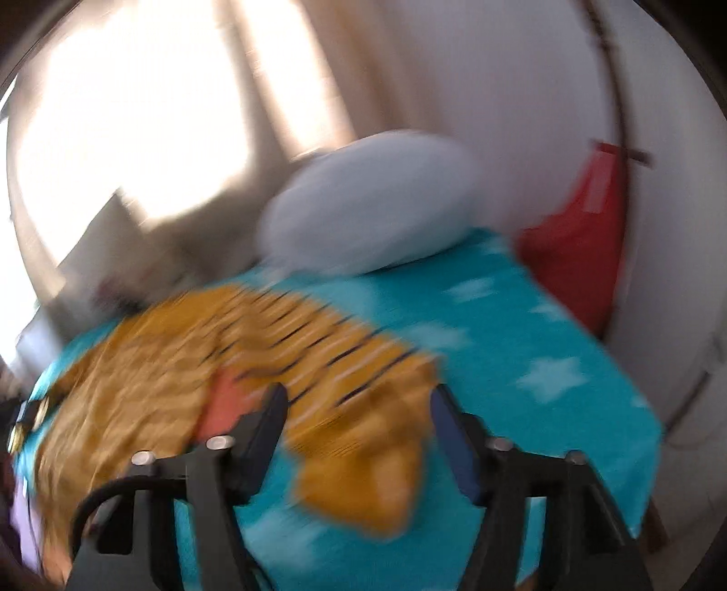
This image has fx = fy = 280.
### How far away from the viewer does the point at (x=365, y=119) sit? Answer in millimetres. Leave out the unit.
429

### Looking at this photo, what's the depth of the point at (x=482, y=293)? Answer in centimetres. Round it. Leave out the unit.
32

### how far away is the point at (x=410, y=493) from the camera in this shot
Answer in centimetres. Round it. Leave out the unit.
13

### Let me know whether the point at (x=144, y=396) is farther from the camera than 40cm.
no

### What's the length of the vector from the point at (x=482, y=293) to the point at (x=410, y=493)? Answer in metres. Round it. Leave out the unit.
0.25

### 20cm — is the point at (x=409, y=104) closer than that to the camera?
no

